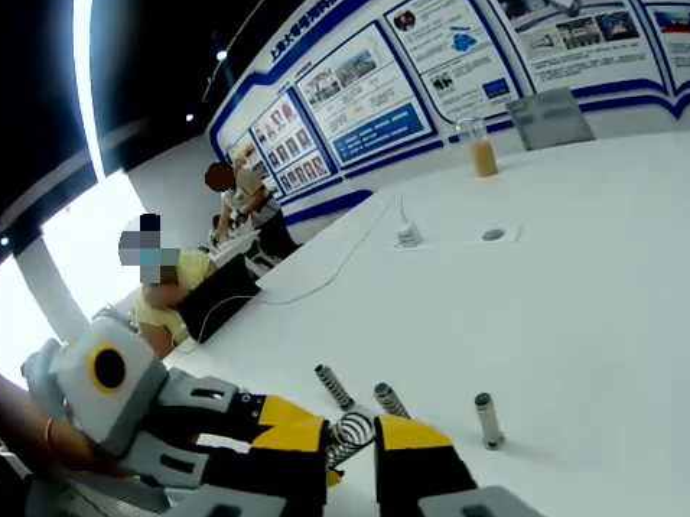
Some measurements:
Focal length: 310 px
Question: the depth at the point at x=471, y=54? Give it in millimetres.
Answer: About 1586 mm.

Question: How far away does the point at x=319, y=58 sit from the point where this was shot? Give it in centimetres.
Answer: About 235.2 cm.

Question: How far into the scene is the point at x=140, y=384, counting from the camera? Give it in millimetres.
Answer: About 141 mm.

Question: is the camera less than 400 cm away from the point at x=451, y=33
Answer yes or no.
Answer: Yes.

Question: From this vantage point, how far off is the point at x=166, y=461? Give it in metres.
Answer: About 0.119 m.

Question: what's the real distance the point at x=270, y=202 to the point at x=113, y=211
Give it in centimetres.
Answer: About 289.9 cm.

